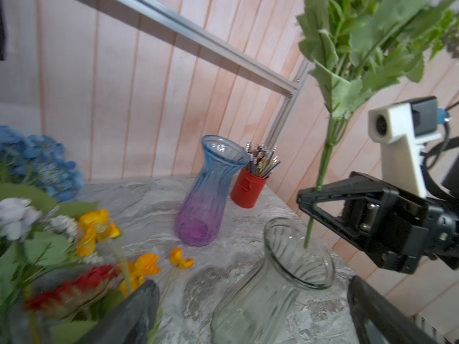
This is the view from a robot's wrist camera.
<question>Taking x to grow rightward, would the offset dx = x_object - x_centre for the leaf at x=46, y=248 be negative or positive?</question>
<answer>negative</answer>
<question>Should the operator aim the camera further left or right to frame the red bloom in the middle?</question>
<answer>left</answer>
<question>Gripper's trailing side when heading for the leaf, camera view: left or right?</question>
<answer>right</answer>
